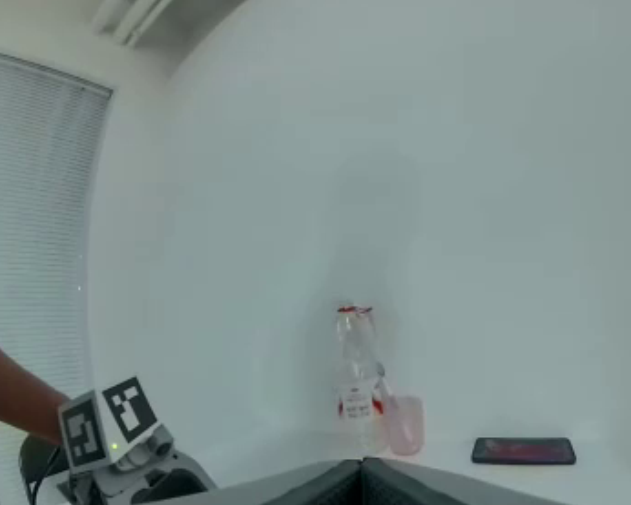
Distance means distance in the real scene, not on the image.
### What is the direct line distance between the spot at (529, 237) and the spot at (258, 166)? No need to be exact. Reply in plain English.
My estimate is 71 centimeters.

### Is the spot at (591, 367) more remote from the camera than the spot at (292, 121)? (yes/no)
no

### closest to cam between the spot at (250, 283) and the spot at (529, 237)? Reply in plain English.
The spot at (529, 237) is closer.

